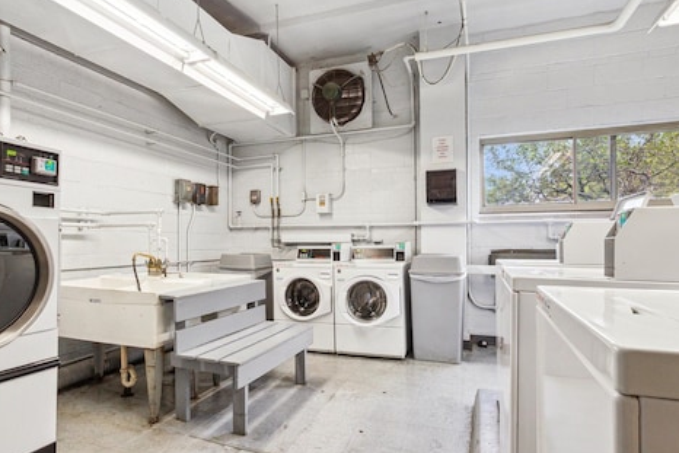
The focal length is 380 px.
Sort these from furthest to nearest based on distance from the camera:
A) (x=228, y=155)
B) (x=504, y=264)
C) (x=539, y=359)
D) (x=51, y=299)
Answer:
(x=228, y=155)
(x=504, y=264)
(x=51, y=299)
(x=539, y=359)

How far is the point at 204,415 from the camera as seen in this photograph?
2.43 meters

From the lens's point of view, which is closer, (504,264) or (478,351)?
(504,264)

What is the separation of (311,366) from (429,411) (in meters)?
1.30

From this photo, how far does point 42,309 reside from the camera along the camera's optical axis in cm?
171

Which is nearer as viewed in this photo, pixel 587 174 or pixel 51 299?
pixel 51 299

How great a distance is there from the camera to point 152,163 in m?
3.84

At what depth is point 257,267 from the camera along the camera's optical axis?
420 centimetres

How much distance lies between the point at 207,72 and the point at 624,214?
8.53 ft

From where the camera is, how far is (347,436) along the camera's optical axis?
2.20 metres

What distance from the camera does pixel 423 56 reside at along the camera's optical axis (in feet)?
11.0

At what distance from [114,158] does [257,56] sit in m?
1.69

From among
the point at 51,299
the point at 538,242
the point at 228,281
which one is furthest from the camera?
the point at 538,242

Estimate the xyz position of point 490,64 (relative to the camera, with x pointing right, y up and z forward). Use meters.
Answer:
(1.58, 1.69, 4.27)

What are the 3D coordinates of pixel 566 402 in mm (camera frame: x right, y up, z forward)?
(355, -279, 595)

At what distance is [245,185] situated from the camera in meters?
5.10

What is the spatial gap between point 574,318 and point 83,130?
12.3 ft

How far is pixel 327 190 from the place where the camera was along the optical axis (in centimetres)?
475

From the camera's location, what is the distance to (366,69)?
4.57 meters

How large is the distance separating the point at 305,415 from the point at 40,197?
195 centimetres

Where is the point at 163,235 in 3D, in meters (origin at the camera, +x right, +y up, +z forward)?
(-1.83, -0.10, 3.90)

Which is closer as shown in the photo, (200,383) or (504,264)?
(504,264)

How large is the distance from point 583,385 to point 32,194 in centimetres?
212
